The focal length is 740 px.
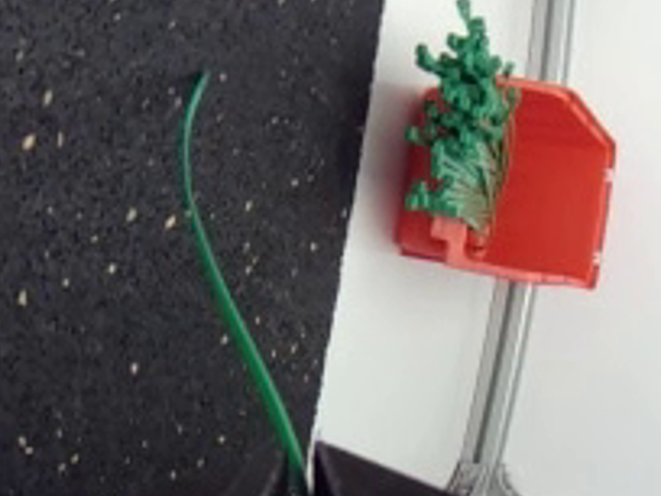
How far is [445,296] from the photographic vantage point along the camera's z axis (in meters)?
0.684

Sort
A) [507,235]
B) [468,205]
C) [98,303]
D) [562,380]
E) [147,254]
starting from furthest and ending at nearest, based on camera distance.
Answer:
[562,380], [507,235], [468,205], [147,254], [98,303]

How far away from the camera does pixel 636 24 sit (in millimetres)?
767

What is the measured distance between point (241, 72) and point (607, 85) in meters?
0.554

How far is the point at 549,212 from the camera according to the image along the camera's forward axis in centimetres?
67.0

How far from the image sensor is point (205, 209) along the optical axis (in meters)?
0.368

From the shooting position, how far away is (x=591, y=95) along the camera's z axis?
2.604ft

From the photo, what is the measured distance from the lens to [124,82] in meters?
0.309

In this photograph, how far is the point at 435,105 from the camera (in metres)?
0.442

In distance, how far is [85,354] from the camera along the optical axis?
1.031 feet

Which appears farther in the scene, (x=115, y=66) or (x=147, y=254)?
(x=147, y=254)

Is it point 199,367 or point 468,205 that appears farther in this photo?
point 468,205

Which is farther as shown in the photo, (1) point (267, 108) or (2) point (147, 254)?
(1) point (267, 108)

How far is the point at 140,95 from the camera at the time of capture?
319 mm

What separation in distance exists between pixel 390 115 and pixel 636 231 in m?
0.373

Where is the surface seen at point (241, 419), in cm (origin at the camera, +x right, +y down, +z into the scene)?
(-5.2, 10.1, 42.3)

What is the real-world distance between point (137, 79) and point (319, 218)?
173mm

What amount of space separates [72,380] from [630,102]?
683 mm

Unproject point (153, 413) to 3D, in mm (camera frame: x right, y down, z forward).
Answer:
(-89, 84, 358)

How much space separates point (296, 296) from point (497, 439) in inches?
17.61

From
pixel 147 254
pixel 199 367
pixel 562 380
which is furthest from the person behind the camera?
pixel 562 380

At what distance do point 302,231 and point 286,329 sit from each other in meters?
0.060

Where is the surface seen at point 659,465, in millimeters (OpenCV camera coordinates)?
(363, 235, 726)
